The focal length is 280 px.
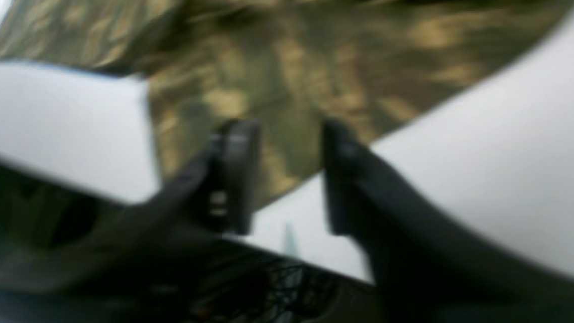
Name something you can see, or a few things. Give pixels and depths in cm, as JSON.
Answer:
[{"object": "white table", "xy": [492, 175], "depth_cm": 15.7}, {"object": "camouflage T-shirt", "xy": [316, 59], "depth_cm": 20.4}]

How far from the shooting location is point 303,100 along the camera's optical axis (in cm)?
20.2

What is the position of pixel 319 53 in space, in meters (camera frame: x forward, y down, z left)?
(0.204, -0.081, -0.024)

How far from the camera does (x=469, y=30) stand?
17.3 cm

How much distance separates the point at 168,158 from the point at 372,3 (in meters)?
0.20

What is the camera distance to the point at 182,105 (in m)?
0.24

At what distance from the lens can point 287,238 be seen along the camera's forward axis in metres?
0.19

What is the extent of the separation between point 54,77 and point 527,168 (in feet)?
1.43

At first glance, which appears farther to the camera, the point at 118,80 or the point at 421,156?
the point at 118,80

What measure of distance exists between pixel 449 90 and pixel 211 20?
0.20m

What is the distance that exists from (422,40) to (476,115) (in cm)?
6.0

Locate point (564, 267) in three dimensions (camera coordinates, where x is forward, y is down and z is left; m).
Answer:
(0.140, 0.055, -0.142)

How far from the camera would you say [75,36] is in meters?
0.30

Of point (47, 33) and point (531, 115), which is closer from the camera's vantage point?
point (531, 115)

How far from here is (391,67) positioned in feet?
0.61

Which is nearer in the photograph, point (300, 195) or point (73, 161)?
point (300, 195)

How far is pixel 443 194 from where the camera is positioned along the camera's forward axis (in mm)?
164

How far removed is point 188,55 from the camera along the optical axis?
0.805ft
